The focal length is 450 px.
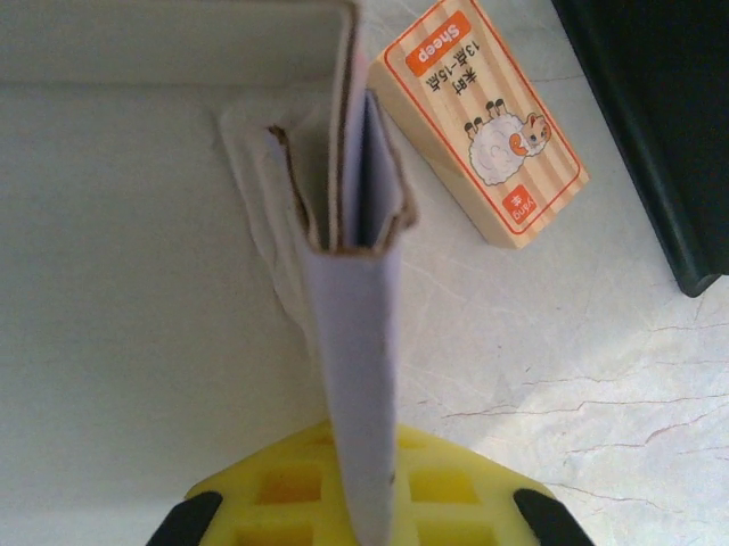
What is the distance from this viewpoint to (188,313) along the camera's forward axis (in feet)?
0.36

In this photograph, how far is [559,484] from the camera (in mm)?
149

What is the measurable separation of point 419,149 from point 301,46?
38 mm

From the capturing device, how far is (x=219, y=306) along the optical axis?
110 mm

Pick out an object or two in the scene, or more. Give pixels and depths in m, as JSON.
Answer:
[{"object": "pale marbled bench", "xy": [546, 375], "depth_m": 0.142}, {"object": "small card pack", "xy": [484, 121], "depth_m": 0.107}]

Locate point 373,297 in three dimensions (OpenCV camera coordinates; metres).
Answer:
(0.002, 0.003, 0.065)

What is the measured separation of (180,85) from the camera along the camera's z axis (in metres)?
0.10

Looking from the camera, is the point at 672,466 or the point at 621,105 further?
the point at 672,466

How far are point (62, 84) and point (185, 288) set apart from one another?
51 mm

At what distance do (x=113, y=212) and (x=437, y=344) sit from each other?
0.296 feet

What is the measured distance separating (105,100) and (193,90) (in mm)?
19

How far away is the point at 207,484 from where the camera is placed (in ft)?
0.22

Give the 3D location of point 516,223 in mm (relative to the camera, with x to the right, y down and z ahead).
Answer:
(40, -13, 113)

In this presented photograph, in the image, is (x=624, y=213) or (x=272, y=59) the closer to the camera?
(x=272, y=59)

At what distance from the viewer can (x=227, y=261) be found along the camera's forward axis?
0.359ft

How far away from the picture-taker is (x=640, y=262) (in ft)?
0.48

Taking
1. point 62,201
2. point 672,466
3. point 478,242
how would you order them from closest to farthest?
point 62,201
point 478,242
point 672,466

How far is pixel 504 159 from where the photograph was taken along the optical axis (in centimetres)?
11.0
